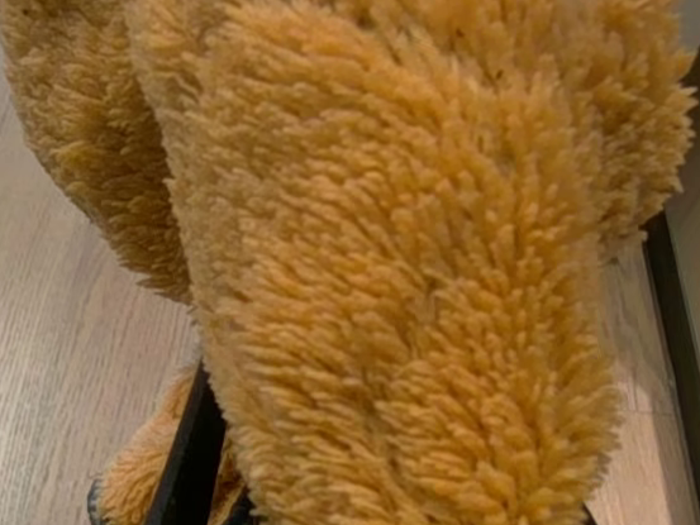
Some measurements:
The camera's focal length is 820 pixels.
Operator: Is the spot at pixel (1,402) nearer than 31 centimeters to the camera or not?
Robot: no
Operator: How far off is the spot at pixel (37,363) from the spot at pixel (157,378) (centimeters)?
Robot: roughly 12 centimeters
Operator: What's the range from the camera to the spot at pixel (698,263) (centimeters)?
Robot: About 86 centimeters.
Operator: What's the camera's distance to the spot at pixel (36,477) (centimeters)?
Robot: Maybe 70 centimeters.
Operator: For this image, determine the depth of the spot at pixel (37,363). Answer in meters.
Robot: I'd say 0.77 meters.
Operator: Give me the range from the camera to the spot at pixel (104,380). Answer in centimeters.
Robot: 77 centimeters or so.
